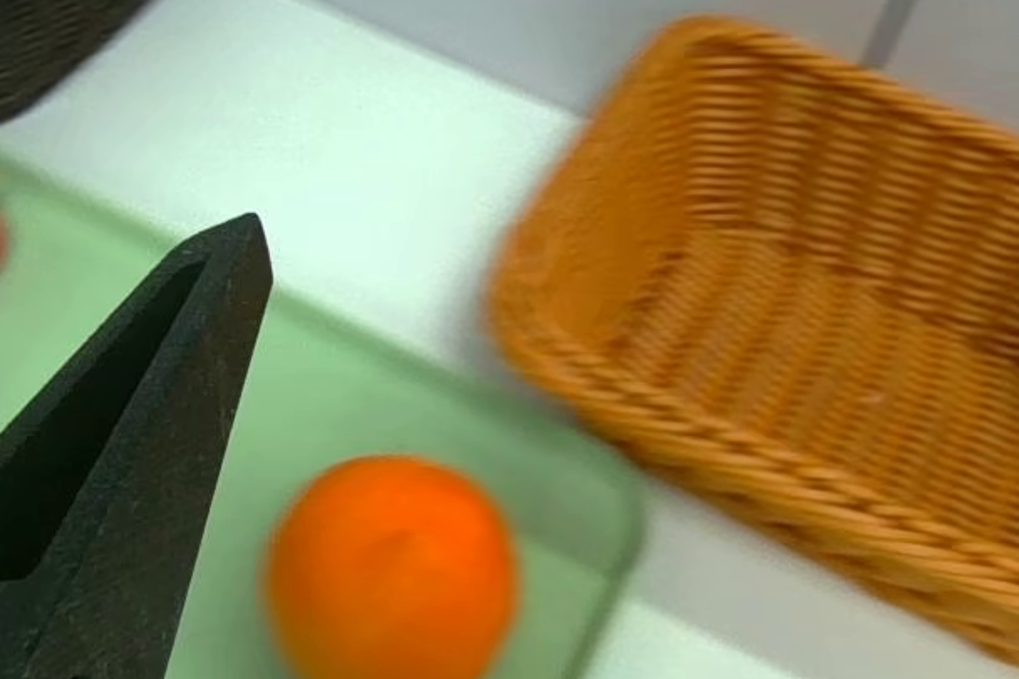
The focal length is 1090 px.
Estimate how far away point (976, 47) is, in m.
0.410
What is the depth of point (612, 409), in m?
0.314
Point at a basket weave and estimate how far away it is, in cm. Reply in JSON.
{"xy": [788, 294], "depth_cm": 45.9}
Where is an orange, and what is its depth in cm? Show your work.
Pixel: (394, 554)
Endpoints: (263, 586), (517, 586)
Apparent span = 517 - 263 = 254 px
Real span ≈ 7.0 cm
Depth = focal length · real span / apparent span = 1090 · 7.0 / 254 = 30.0 cm
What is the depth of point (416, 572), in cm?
28.8
